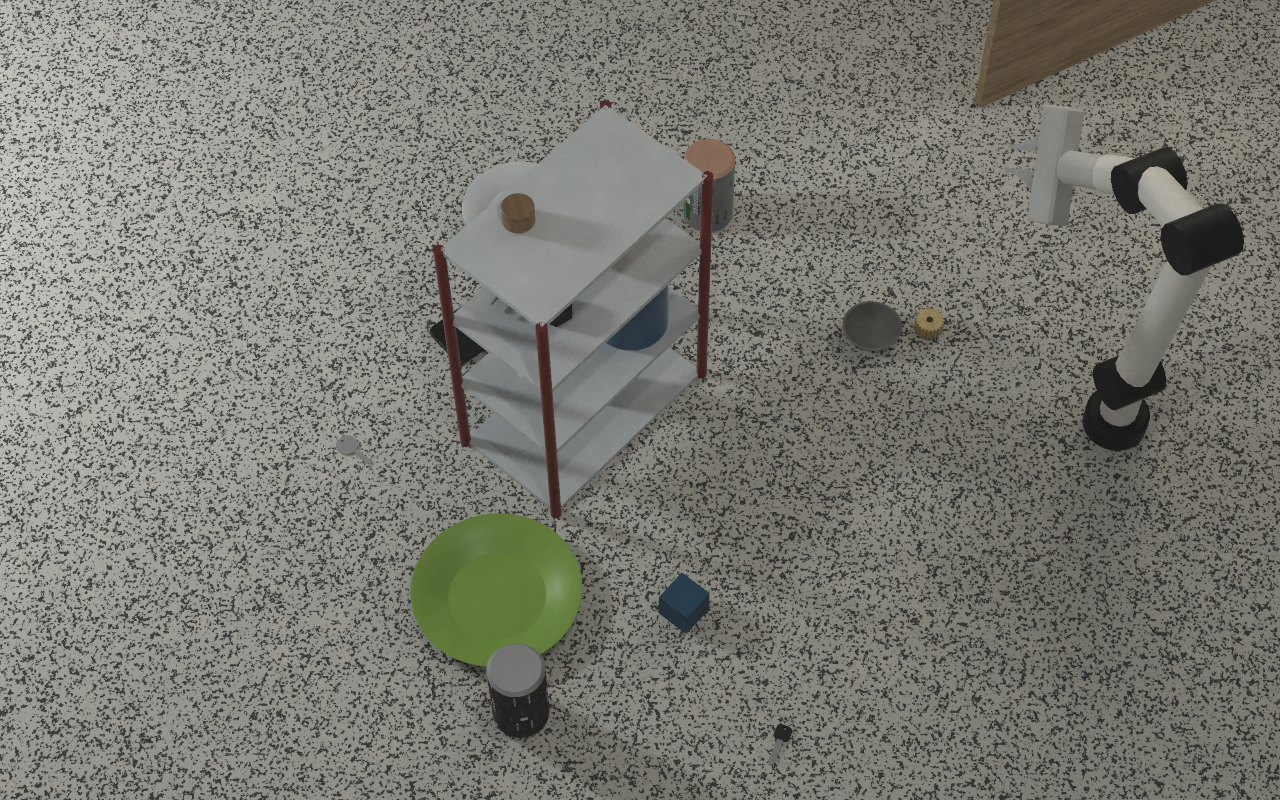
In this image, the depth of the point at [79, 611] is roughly 269cm.
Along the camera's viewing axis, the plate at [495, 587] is 270cm out.
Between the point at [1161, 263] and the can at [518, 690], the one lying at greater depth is the point at [1161, 263].
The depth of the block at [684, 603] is 264cm.
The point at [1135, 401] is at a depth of 272cm.
